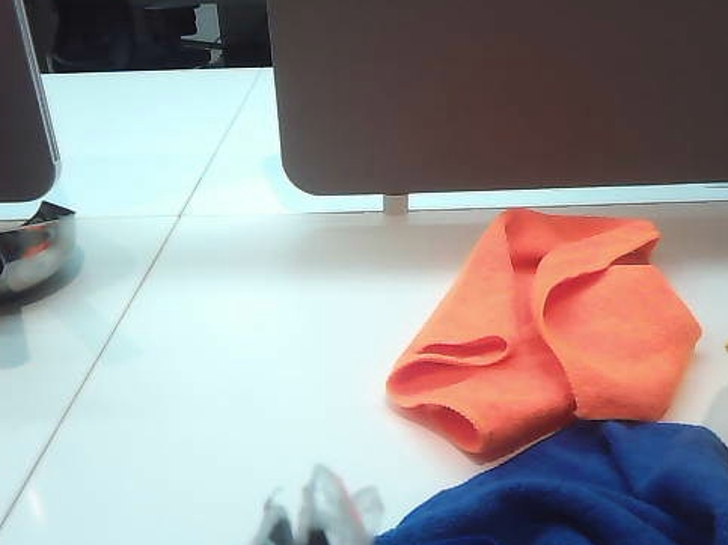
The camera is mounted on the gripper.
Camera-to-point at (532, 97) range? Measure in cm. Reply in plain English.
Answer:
Close to 57.5 cm.
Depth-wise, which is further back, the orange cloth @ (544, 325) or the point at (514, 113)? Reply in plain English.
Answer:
My answer is the point at (514, 113).
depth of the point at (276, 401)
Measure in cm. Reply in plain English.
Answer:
Approximately 38.6 cm.
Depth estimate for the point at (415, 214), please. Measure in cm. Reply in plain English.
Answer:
Estimated at 62.3 cm.
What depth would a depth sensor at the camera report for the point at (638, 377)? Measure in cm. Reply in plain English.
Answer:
Looks like 35.9 cm.
